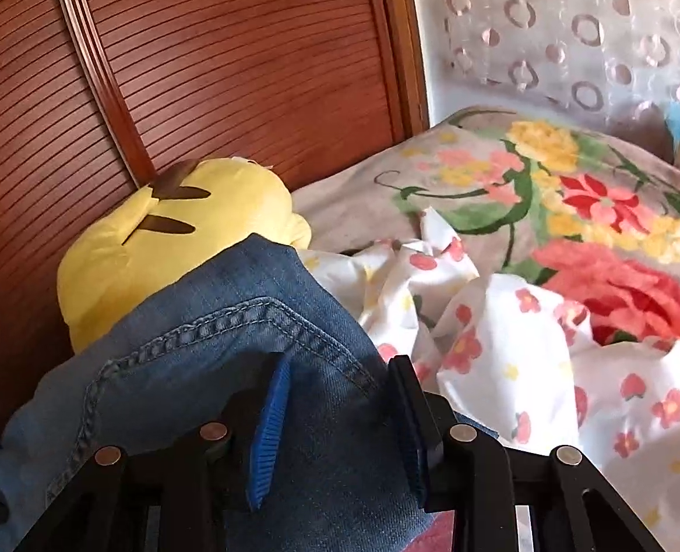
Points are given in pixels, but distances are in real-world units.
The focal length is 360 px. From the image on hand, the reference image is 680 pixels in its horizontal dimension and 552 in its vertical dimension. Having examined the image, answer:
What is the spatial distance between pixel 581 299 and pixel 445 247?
22.3 centimetres

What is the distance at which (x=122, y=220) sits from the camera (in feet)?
1.388

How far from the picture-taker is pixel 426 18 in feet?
4.744

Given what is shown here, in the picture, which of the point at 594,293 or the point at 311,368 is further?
the point at 594,293

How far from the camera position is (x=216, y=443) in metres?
0.075

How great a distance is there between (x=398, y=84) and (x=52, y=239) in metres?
0.877

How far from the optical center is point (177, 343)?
131 millimetres

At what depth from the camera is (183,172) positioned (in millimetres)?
478

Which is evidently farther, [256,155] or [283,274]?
[256,155]

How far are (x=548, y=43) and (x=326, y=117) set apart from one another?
1.142 m

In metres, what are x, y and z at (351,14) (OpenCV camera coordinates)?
(0.028, -0.598, 0.685)

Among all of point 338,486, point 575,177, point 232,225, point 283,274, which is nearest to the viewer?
point 338,486

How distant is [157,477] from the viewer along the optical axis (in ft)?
0.210

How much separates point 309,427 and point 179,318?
69 mm

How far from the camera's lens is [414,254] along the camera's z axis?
1.444ft

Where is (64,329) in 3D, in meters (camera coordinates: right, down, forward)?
(-0.511, 0.098, 0.536)

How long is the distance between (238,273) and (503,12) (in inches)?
66.79

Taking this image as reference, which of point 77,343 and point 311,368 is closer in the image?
point 311,368

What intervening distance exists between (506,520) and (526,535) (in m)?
0.126

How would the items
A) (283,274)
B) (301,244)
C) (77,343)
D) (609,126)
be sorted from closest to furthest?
(283,274) → (77,343) → (301,244) → (609,126)

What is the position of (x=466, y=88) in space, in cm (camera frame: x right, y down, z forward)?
(62.7, -92.7, 157.5)

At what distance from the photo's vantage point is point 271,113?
666 millimetres

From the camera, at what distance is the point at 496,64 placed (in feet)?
4.483
